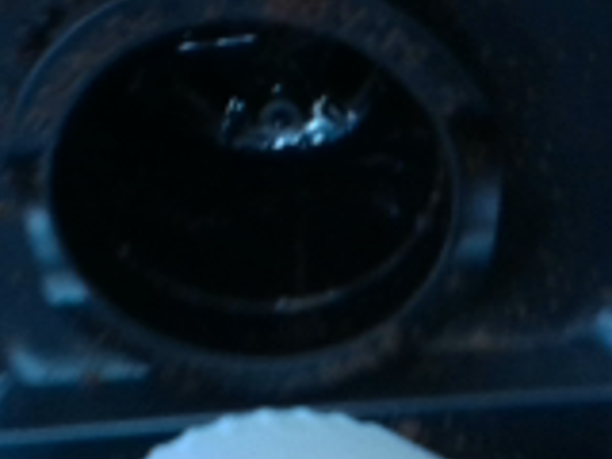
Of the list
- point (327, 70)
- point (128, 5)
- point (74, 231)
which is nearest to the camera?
point (128, 5)

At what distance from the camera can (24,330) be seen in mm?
159

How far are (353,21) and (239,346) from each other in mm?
49

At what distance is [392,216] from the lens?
0.530ft

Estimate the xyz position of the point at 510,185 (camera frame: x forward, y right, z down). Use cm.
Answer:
(14.4, 2.5, -0.5)

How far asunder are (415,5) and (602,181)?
0.114 feet

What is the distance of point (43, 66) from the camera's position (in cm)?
12.7

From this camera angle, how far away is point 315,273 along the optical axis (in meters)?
0.161

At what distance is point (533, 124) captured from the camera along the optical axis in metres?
0.140

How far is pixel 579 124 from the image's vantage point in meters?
0.139

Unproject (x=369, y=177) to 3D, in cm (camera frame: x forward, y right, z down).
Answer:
(17.4, 0.9, -0.8)

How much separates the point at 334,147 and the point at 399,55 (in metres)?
0.054

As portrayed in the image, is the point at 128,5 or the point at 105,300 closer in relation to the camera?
the point at 128,5

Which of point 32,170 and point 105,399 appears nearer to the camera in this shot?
point 32,170

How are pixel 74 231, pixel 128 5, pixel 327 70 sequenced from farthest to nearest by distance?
1. pixel 327 70
2. pixel 74 231
3. pixel 128 5

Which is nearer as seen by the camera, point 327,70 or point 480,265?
point 480,265

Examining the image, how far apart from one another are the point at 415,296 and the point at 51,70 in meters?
0.053

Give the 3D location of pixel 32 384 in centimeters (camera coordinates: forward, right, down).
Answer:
(16.2, -3.8, 2.2)

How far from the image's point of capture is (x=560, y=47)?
13.4 cm

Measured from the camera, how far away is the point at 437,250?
0.145 m

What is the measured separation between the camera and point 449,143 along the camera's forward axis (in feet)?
0.436

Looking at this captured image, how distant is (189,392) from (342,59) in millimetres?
53

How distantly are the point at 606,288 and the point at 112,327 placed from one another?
2.51 inches
